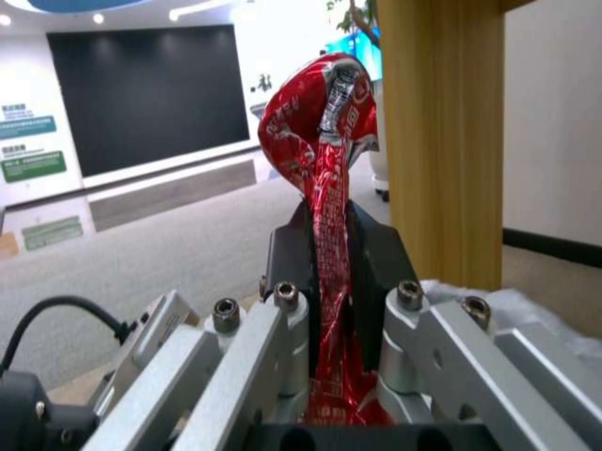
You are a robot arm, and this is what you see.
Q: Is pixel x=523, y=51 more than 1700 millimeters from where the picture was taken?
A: No
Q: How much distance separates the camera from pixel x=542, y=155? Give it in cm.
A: 97.7 centimeters
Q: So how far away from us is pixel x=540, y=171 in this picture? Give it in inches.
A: 38.9 inches
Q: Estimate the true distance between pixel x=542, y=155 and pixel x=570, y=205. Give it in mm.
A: 141 millimeters
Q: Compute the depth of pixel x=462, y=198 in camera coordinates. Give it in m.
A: 0.760 meters
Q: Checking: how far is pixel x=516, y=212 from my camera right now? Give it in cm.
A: 108.0 centimeters
